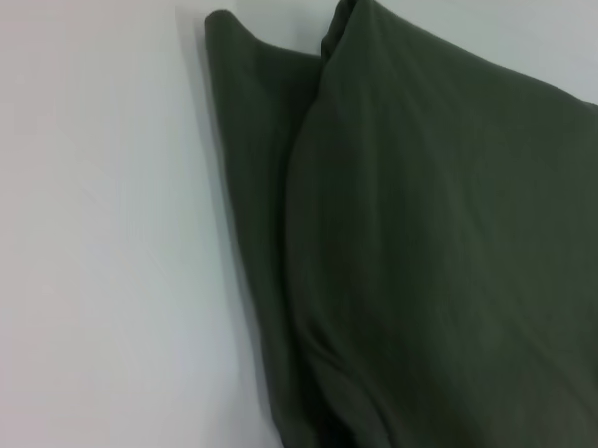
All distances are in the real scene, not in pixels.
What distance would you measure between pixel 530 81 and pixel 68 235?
29.9cm

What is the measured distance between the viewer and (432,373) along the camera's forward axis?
9.10 inches

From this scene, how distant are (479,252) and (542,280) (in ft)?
0.161

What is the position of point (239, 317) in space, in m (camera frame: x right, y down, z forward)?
(-0.021, 0.033, 0.214)

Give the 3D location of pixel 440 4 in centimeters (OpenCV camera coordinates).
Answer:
(8.8, -13.7, 38.5)

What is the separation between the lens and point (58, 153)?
8.07 inches

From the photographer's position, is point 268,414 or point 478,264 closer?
point 268,414

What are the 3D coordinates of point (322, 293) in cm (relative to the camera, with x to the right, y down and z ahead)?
(0.9, 2.6, 22.9)

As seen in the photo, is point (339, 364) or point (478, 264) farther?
point (478, 264)

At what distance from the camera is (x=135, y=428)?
0.592ft

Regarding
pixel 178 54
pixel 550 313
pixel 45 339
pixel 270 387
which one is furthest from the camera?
pixel 550 313

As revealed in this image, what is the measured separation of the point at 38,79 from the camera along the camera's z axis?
0.213 meters

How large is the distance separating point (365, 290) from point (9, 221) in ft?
0.413

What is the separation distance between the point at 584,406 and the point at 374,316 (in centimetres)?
12.2

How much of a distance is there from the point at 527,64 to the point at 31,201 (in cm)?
33.7

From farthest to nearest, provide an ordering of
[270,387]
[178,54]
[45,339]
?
[178,54] > [270,387] > [45,339]

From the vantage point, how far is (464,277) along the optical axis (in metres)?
0.264

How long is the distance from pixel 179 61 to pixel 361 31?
84 mm

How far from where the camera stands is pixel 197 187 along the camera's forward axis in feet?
0.750

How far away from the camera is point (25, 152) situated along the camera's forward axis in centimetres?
19.9

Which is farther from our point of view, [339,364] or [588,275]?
[588,275]

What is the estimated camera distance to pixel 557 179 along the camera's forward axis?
36.2 cm

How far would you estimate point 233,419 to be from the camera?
0.197m
